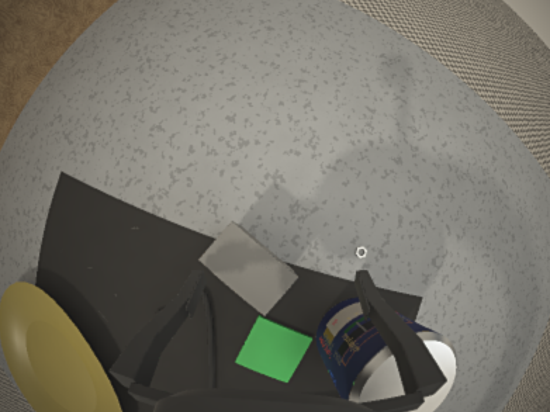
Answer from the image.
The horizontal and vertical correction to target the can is 51 mm to the right and 18 mm down.
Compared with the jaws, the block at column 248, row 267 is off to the left.
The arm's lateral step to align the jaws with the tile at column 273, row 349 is 9 mm to the left.
